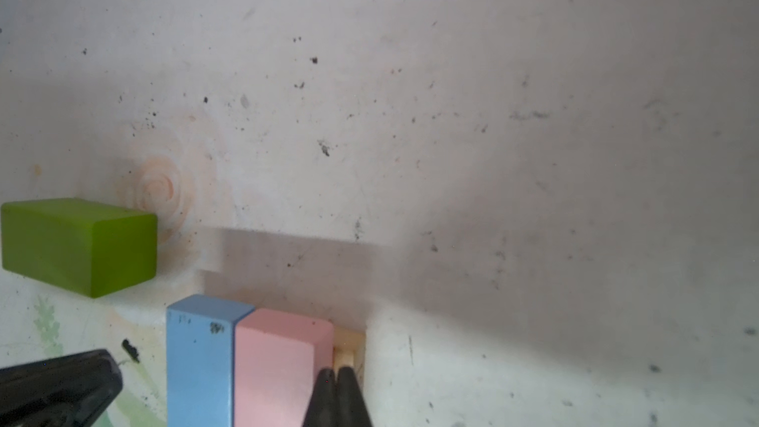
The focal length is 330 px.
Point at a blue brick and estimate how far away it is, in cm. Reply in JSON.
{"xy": [200, 318], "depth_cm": 11.3}
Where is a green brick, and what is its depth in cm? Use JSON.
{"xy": [80, 245], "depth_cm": 13.1}
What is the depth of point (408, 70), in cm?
11.3
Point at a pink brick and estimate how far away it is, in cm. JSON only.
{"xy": [283, 343], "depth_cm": 10.2}
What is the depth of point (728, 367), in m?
0.09
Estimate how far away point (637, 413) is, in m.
0.10
